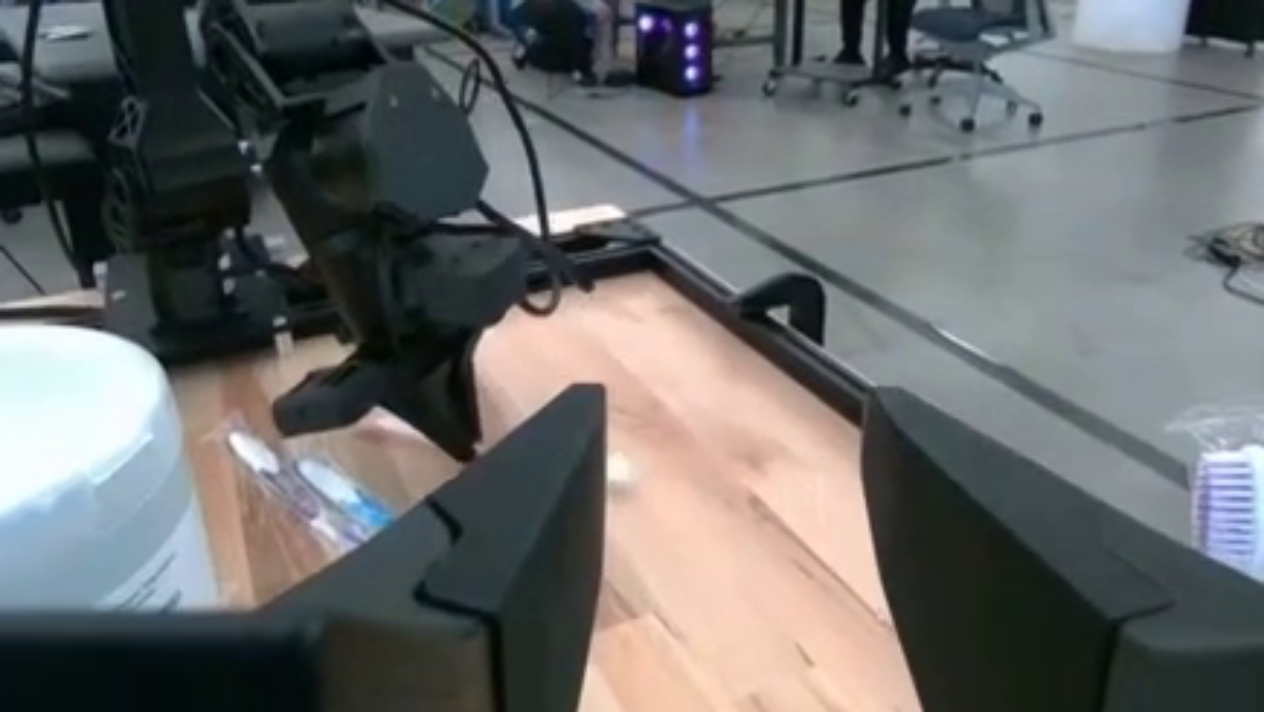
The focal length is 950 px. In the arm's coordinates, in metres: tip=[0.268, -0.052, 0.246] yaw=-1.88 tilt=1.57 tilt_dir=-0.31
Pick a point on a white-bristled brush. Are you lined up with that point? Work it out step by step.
White-bristled brush: at (1236, 475)
Going straight down, the gripper lands: below the picture
Offset right in the picture ~ 0.134 m
Offset up in the picture ~ 0.103 m
Picture right, in the arm's axes = (cos(yaw), sin(yaw)) = (cos(-1.88), sin(-1.88)) = (-0.304, -0.953)
Picture up, in the arm's axes = (-sin(yaw), cos(yaw)) = (0.953, -0.304)
Move = offset right * picture right + offset up * picture up = 0.134 * (-0.304, -0.953) + 0.103 * (0.953, -0.304) = (0.057, -0.159) m
Target = tip + move = (0.268, -0.052) + (0.057, -0.159) = (0.325, -0.211) m
Distance to move = sqrt(0.057**2 + (-0.159)**2) = 0.169 m
Lined up (within 0.02 m)? 0.169 >= 0.02, so no
